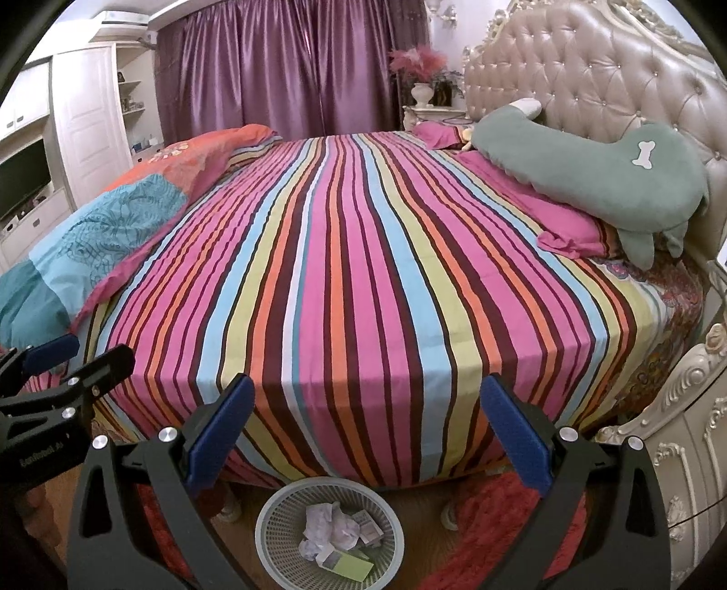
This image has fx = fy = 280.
How far back from the lens is the spot at pixel x=294, y=490? Tell me briefly.
Close to 40.3 centimetres.

What distance is the spot at pixel x=182, y=262 from the camera at? Tell me briefly.
48.1 centimetres.

Which is closer to the camera if you compare the spot at pixel x=581, y=160 and the spot at pixel x=390, y=106? Answer in a sentence.
I'd say the spot at pixel x=581, y=160.

Determine whether the spot at pixel x=572, y=249 is positioned at a distance of less than 71 centimetres from the camera.
yep

which is deeper the spot at pixel x=258, y=306 or the spot at pixel x=427, y=398
Answer in a sentence.
I think the spot at pixel x=258, y=306.

If you stretched a string from the spot at pixel x=294, y=490 straight to the spot at pixel x=390, y=106, how long would it be? Tell me briefly.
Around 287.7 centimetres, point to point.

